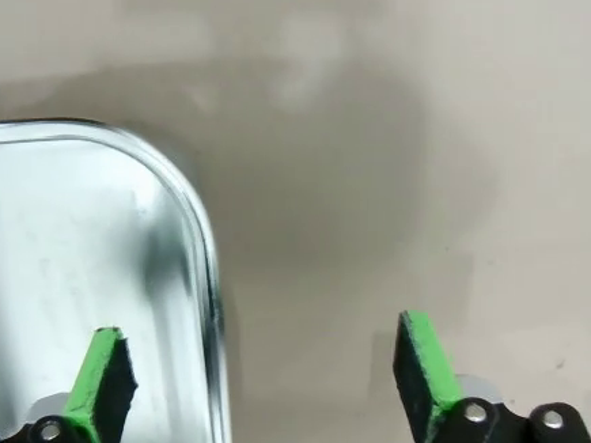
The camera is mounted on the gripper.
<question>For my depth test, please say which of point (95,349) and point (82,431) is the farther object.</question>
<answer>point (95,349)</answer>
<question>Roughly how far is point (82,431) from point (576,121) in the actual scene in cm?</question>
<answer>17.8 cm</answer>
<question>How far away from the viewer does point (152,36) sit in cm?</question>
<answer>13.4 cm</answer>
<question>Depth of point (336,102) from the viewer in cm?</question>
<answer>14.6 cm</answer>
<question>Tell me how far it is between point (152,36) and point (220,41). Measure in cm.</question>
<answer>2.0 cm</answer>
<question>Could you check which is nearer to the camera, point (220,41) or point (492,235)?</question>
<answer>point (220,41)</answer>
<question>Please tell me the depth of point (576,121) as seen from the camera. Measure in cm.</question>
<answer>15.4 cm</answer>
